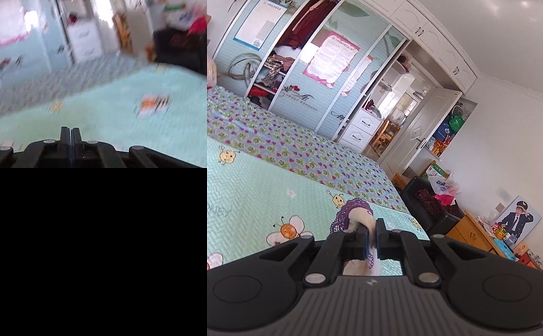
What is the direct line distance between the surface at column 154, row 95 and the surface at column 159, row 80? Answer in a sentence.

As the crow flies, the surface at column 154, row 95 to the surface at column 159, row 80 is 0.12 m.

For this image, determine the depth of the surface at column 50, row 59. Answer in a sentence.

Seen from the camera, the surface at column 50, row 59 lies at a depth of 2.51 m.

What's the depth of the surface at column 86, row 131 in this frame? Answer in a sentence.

Looking through the camera, the surface at column 86, row 131 is about 0.59 m away.

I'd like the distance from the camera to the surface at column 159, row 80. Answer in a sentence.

Seen from the camera, the surface at column 159, row 80 lies at a depth of 0.81 m.

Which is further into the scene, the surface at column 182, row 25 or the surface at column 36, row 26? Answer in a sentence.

Looking at the surface at column 182, row 25 and the surface at column 36, row 26, the one further back is the surface at column 36, row 26.

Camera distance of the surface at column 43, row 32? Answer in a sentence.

The surface at column 43, row 32 lies at roughly 2.40 m from the camera.

